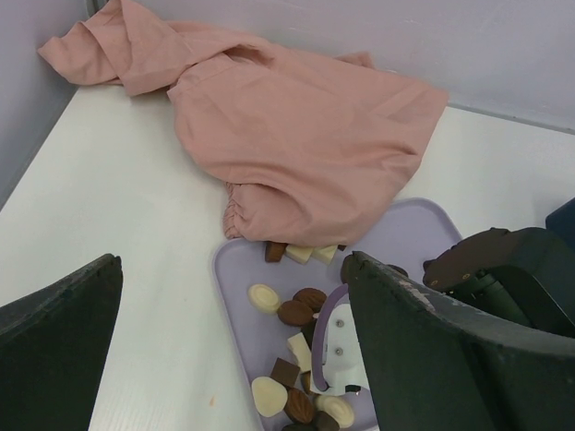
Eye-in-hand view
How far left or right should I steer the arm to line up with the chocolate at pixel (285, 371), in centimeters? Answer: Right by 4.6 cm
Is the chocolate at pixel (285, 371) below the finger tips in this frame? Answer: Yes
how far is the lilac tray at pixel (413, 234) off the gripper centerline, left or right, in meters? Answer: Right by 0.219 m
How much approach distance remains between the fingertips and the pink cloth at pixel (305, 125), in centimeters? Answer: 32.1 cm
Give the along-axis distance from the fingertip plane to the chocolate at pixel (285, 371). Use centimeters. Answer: 4.0 cm
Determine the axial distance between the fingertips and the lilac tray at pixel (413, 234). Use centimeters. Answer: 20.7 cm
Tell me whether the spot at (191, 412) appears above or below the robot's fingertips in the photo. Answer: Below
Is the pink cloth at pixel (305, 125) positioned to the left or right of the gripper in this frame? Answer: Right
